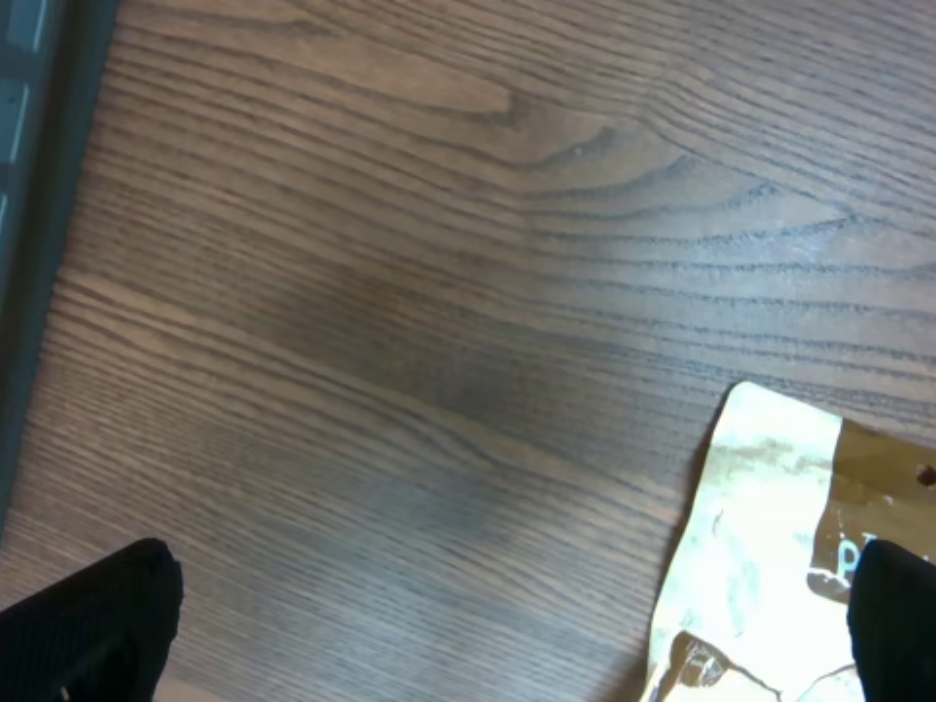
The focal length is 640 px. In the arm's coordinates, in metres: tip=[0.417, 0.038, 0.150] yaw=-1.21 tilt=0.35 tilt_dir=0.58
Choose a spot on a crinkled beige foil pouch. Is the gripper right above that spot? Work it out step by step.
Crinkled beige foil pouch: pixel (818, 486)
Where the gripper would land: (536, 393)
Error right in the picture ≈ 0.110 m
Error up in the picture ≈ -0.033 m
Picture right, in the arm's axes = (cos(yaw), sin(yaw)) = (cos(-1.21), sin(-1.21)) = (0.353, -0.936)
Picture up, in the arm's axes = (-sin(yaw), cos(yaw)) = (0.936, 0.353)
Move = error right · picture right + error up · picture up = 0.110 · (0.353, -0.936) + (-0.033) · (0.936, 0.353) = (0.008, -0.115) m
Goal = tip + move = (0.417, 0.038) + (0.008, -0.115) = (0.425, -0.077) m
Distance to move = √(0.008² + (-0.115)²) = 0.115 m
Lined up (within 0.02 m)? 0.115 ≥ 0.02, so no
